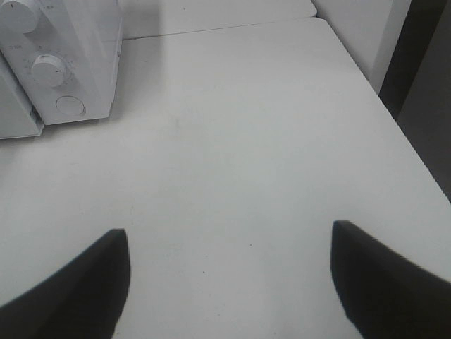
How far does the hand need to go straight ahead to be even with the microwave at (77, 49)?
about 35.7 cm
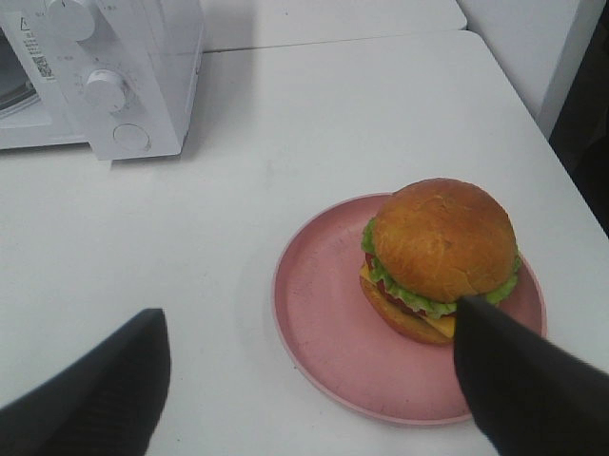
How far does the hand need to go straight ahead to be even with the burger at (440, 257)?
about 19.1 cm
